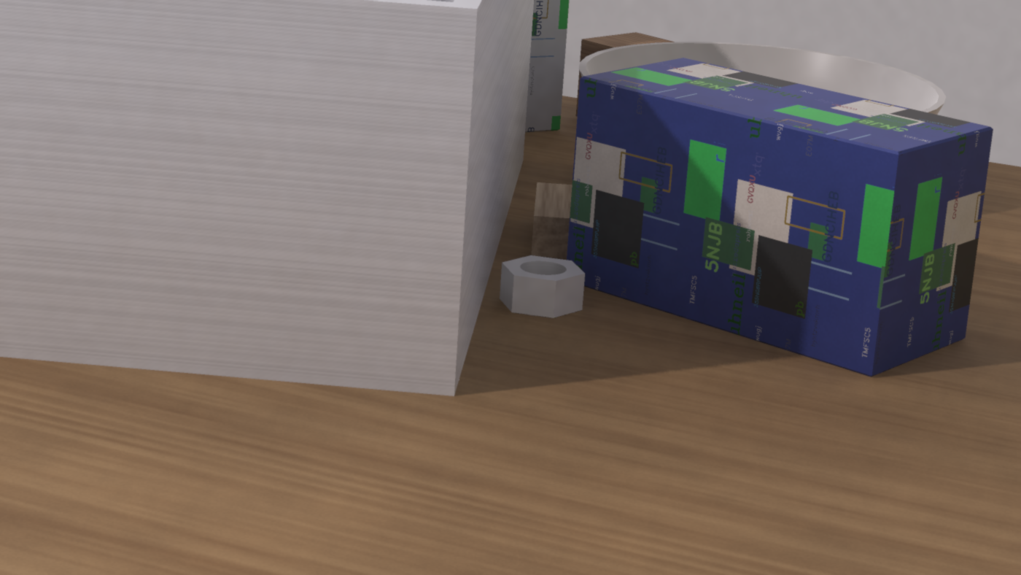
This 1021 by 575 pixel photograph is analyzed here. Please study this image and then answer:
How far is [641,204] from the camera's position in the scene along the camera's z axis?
75.8cm

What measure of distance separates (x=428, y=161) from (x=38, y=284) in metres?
0.13

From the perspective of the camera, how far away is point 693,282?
0.75 meters

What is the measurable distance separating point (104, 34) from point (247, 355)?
4.20 inches

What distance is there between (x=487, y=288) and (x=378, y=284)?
0.390ft

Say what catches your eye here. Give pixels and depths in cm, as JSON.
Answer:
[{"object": "box", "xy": [779, 210], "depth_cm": 72.0}]

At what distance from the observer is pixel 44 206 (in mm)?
660

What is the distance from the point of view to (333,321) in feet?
2.18

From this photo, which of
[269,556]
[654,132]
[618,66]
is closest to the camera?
[269,556]

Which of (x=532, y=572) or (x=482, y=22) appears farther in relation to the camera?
(x=482, y=22)

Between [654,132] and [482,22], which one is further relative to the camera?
[654,132]

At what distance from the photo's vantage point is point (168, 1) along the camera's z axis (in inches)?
25.12

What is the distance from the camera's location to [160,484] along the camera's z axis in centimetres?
58.9

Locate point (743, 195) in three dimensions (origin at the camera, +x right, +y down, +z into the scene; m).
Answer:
(0.078, -0.031, 0.728)

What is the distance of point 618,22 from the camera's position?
3.95 metres

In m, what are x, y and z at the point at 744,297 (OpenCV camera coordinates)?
(0.079, 0.003, 0.736)

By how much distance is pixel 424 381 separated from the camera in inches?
26.27

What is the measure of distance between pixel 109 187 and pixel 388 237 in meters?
0.09
